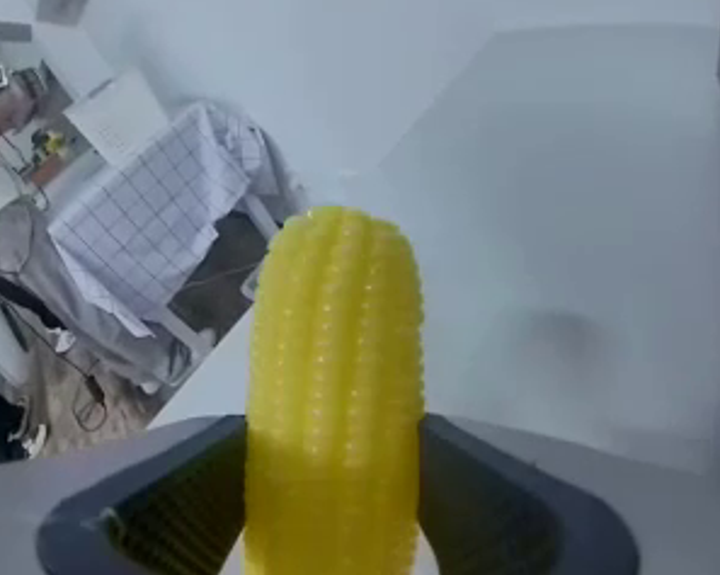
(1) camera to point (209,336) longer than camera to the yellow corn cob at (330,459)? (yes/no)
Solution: Yes.
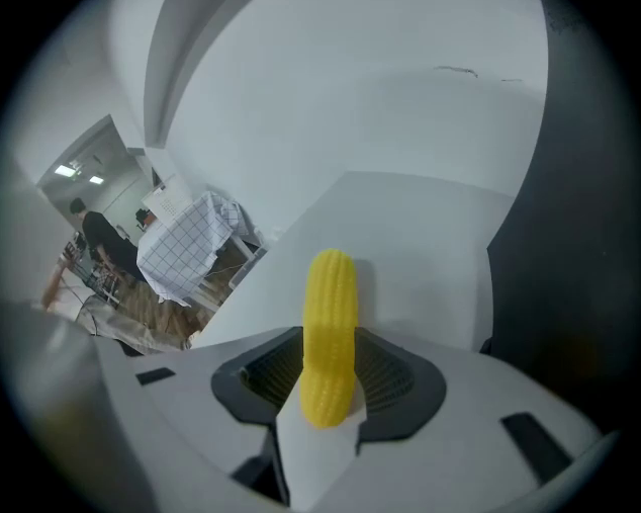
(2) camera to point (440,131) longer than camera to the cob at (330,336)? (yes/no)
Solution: Yes.
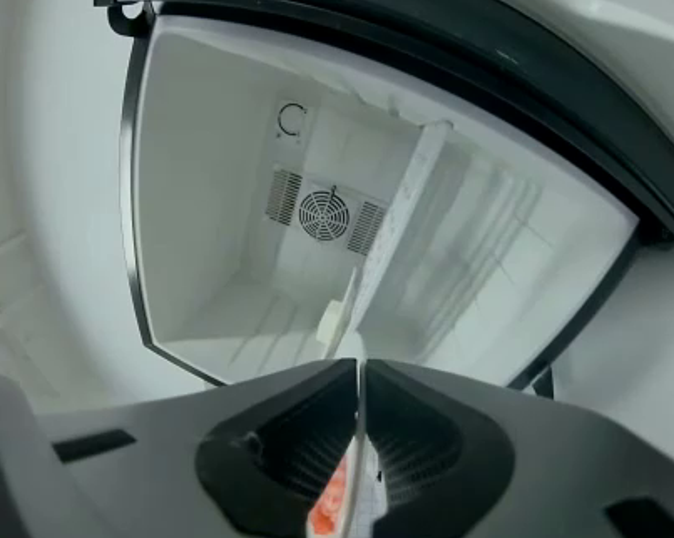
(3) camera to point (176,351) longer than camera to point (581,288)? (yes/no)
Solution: Yes.
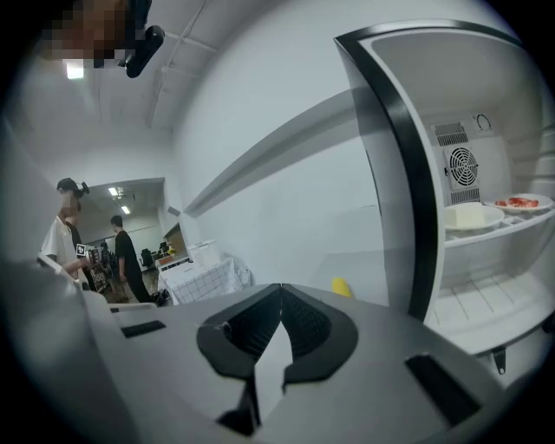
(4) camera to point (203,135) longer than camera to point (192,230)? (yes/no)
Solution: No.
